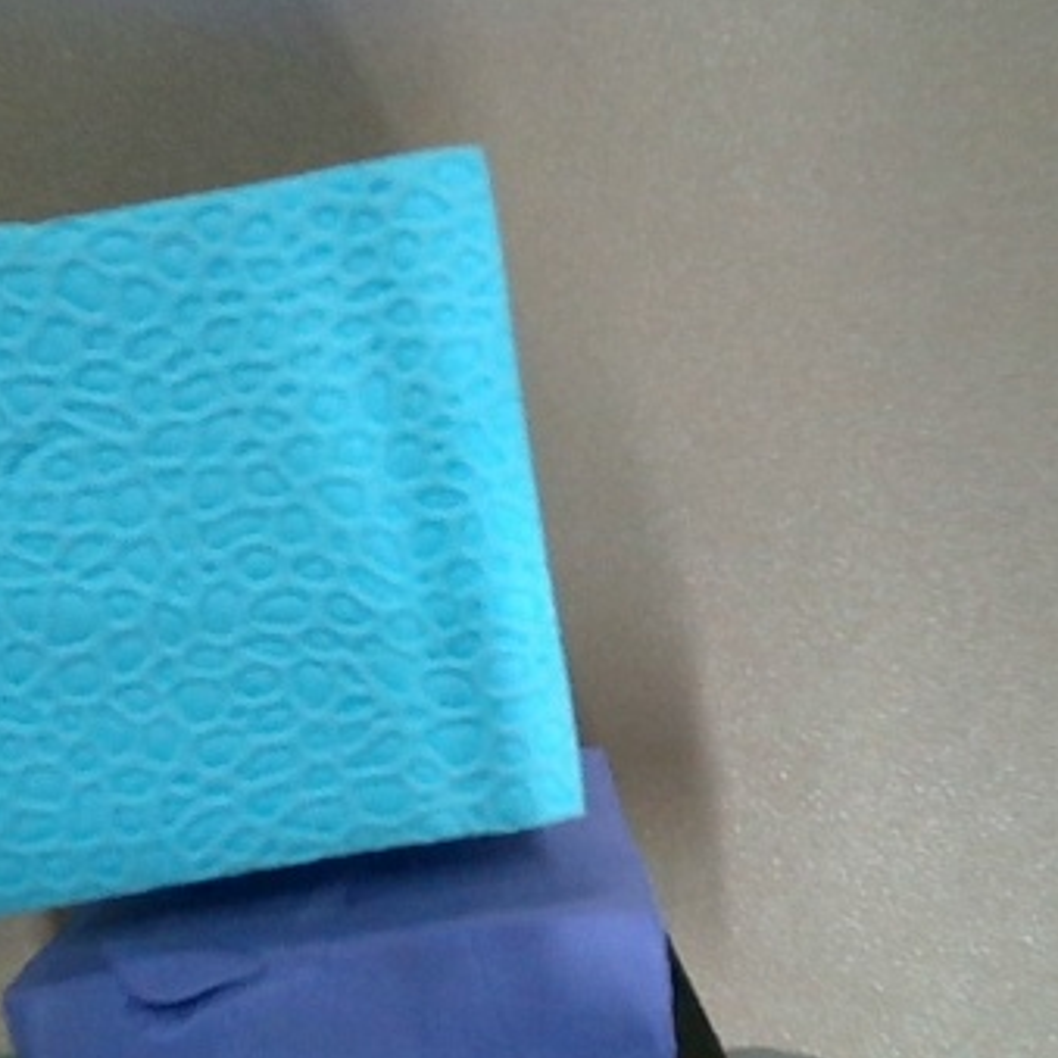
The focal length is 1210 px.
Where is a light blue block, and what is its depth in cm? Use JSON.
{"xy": [182, 463], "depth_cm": 10.1}
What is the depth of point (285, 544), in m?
0.102
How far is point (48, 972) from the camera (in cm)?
11.0
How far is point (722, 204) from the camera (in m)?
0.159
